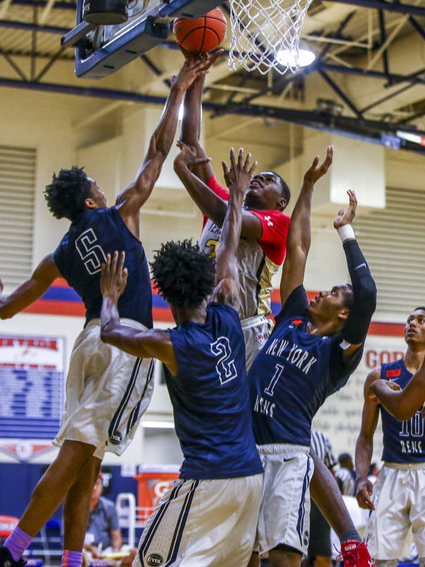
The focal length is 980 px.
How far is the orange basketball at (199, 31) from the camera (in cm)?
612.5
